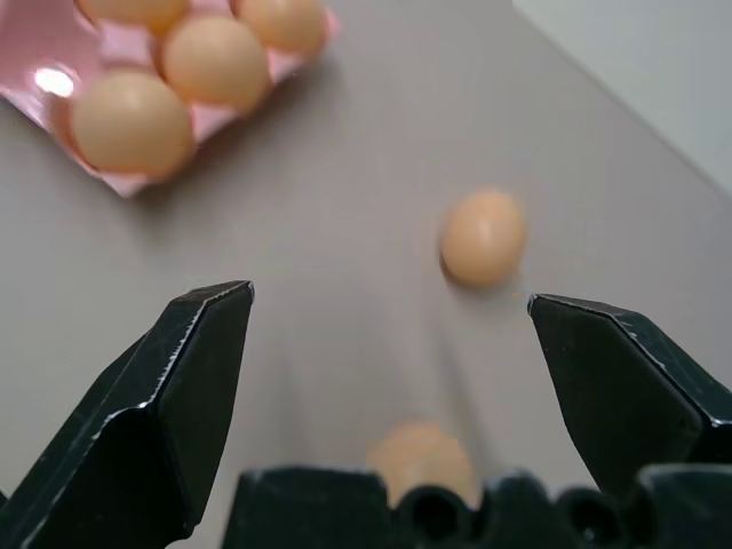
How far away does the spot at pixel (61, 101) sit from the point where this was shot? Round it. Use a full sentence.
Looking through the camera, the spot at pixel (61, 101) is about 17 cm away.

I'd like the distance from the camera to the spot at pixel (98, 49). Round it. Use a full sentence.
The depth of the spot at pixel (98, 49) is 18 cm.

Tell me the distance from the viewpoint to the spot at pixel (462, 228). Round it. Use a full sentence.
Along the camera's viewing axis, the spot at pixel (462, 228) is 20 cm out.

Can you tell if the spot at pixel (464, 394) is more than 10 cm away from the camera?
Yes.

